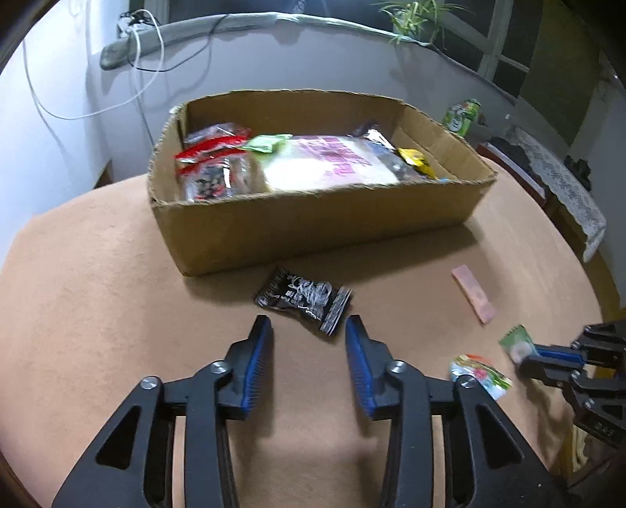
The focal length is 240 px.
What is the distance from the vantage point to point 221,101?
7.27 inches

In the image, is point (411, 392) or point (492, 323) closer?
point (411, 392)

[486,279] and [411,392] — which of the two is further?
[486,279]

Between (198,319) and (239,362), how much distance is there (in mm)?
53

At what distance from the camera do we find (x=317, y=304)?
13.1 centimetres

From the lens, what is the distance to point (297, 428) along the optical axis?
9.6 centimetres

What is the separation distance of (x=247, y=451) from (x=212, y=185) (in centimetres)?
14.8

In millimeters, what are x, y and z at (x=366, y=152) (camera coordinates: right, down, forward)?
(47, -87, 178)

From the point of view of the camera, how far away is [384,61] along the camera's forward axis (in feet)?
1.574

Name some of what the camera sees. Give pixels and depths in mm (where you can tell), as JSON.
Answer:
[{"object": "cardboard box", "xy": [313, 231], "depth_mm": 130}, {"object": "green packet", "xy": [517, 344]}, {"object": "black snack packet", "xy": [303, 299], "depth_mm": 132}]

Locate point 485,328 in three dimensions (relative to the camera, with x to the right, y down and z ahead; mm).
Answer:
(131, 51, 138)

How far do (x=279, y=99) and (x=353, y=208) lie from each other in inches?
6.68

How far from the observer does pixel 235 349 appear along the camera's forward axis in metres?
0.091

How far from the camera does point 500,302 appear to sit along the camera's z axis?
0.502 feet

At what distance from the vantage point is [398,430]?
0.168 ft

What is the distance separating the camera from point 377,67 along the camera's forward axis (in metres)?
0.495

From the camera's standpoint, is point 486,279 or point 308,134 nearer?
point 486,279

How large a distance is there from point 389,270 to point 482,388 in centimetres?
10.7
